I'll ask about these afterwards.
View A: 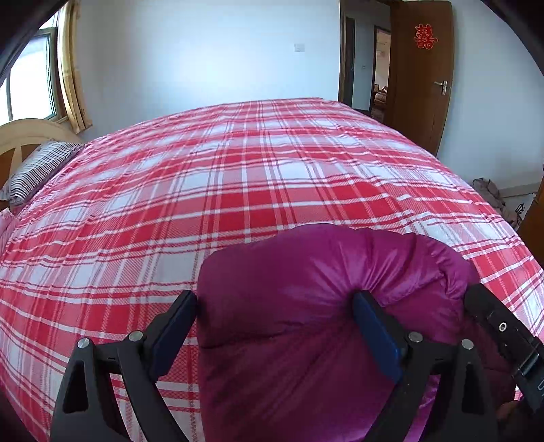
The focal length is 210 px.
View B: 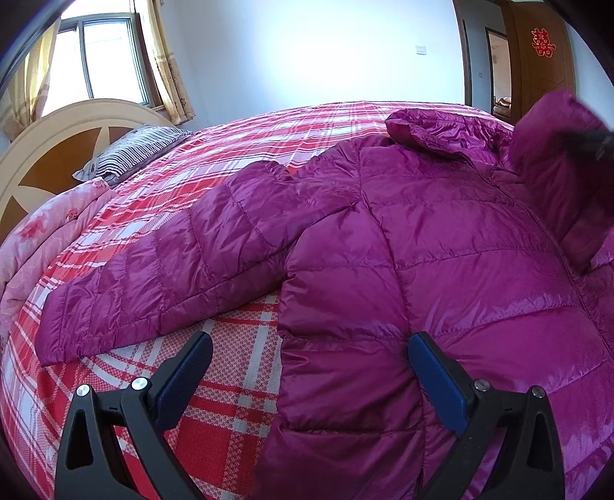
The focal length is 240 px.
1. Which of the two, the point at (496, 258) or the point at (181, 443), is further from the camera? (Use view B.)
the point at (496, 258)
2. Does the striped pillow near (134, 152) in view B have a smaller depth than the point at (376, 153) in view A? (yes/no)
no
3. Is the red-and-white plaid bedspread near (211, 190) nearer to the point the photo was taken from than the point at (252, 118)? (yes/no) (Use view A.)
yes
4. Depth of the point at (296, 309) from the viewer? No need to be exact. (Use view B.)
13 centimetres
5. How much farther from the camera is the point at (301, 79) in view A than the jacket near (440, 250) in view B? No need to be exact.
155 centimetres
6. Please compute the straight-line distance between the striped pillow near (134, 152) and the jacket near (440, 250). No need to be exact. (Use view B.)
118 centimetres
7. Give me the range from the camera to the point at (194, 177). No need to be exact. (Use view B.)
42 centimetres
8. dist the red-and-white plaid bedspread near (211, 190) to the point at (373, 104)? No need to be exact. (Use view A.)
445 centimetres
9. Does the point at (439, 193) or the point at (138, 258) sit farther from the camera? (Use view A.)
the point at (439, 193)
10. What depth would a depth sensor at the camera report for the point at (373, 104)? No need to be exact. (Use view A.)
333 centimetres
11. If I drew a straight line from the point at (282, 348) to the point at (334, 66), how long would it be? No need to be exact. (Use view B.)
225 centimetres
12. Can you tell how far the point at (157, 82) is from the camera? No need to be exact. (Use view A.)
142 centimetres
